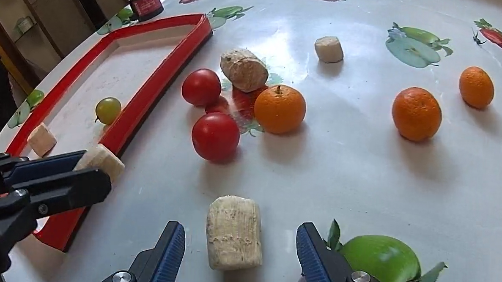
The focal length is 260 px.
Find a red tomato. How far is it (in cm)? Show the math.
Pixel: (214, 131)
Endpoints: (208, 160), (222, 113)
Size in pixels = √((222 - 208)² + (160 - 113)²) = 49 px
Actual size ≈ 3.3 cm
Depth = focal length × actual size / size in pixels = 260 × 3.3 / 49 = 17.5 cm
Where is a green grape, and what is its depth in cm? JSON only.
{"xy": [108, 108], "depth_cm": 23.1}
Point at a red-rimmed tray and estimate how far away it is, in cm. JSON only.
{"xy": [57, 232], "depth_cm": 15.7}
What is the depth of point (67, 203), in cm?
10.4
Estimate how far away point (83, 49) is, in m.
0.41
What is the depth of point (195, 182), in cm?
17.8
